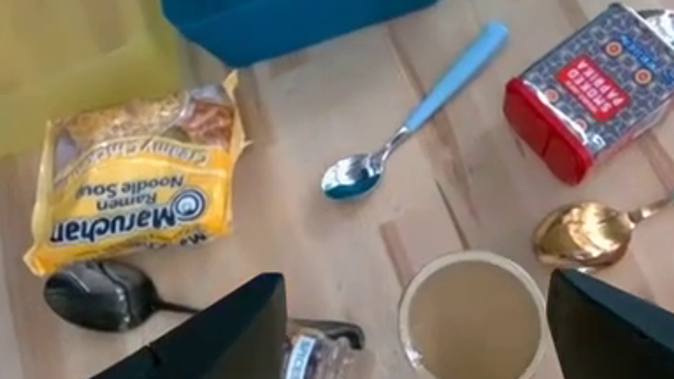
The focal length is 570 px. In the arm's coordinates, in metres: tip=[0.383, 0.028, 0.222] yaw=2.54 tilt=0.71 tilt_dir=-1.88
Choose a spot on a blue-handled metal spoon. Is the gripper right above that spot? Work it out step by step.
Blue-handled metal spoon: at (455, 78)
Where the gripper would land: (477, 347)
Offset right in the image: about -0.012 m
Offset up in the image: about 0.173 m
Image right, in the arm's axes = (cos(yaw), sin(yaw)) = (cos(2.54), sin(2.54)) = (-0.824, 0.566)
Image up, in the arm's axes = (-sin(yaw), cos(yaw)) = (-0.566, -0.824)
Move = offset right * image right + offset up * image up = -0.012 * (-0.824, 0.566) + 0.173 * (-0.566, -0.824) = (-0.088, -0.149) m
New position = tip + move = (0.383, 0.028) + (-0.088, -0.149) = (0.295, -0.121) m
Distance to move = sqrt((-0.088)^2 + (-0.149)^2) = 0.173 m
Lined up (within 0.02 m)? 0.173 >= 0.02, so no
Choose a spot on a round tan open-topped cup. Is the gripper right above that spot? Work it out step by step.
Round tan open-topped cup: at (471, 323)
Where the gripper would land: (477, 347)
Offset right in the image: about -0.002 m
Offset up in the image: about 0.010 m
Image right, in the arm's axes = (cos(yaw), sin(yaw)) = (cos(2.54), sin(2.54)) = (-0.824, 0.566)
Image up, in the arm's axes = (-sin(yaw), cos(yaw)) = (-0.566, -0.824)
Move = offset right * image right + offset up * image up = -0.002 * (-0.824, 0.566) + 0.010 * (-0.566, -0.824) = (-0.004, -0.009) m
New position = tip + move = (0.383, 0.028) + (-0.004, -0.009) = (0.379, 0.019) m
Distance to move = sqrt((-0.004)^2 + (-0.009)^2) = 0.010 m
Lined up (within 0.02 m)? 0.010 < 0.02, so yes
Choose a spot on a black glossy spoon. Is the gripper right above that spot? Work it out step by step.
Black glossy spoon: at (104, 295)
Where the gripper would land: (477, 347)
Offset right in the image: about -0.227 m
Offset up in the image: about 0.038 m
Image right, in the arm's axes = (cos(yaw), sin(yaw)) = (cos(2.54), sin(2.54)) = (-0.824, 0.566)
Image up, in the arm's axes = (-sin(yaw), cos(yaw)) = (-0.566, -0.824)
Move = offset right * image right + offset up * image up = -0.227 * (-0.824, 0.566) + 0.038 * (-0.566, -0.824) = (0.166, -0.160) m
New position = tip + move = (0.383, 0.028) + (0.166, -0.160) = (0.549, -0.132) m
Distance to move = sqrt(0.166^2 + (-0.160)^2) = 0.231 m
Lined up (within 0.02 m)? 0.231 >= 0.02, so no
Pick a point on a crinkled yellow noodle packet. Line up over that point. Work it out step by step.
Crinkled yellow noodle packet: at (139, 172)
Where the gripper would land: (477, 347)
Offset right in the image: about -0.201 m
Offset up in the image: about 0.109 m
Image right, in the arm's axes = (cos(yaw), sin(yaw)) = (cos(2.54), sin(2.54)) = (-0.824, 0.566)
Image up, in the arm's axes = (-sin(yaw), cos(yaw)) = (-0.566, -0.824)
Move = offset right * image right + offset up * image up = -0.201 * (-0.824, 0.566) + 0.109 * (-0.566, -0.824) = (0.104, -0.204) m
New position = tip + move = (0.383, 0.028) + (0.104, -0.204) = (0.487, -0.176) m
Distance to move = sqrt(0.104^2 + (-0.204)^2) = 0.229 m
Lined up already (within 0.02 m)? 0.229 >= 0.02, so no
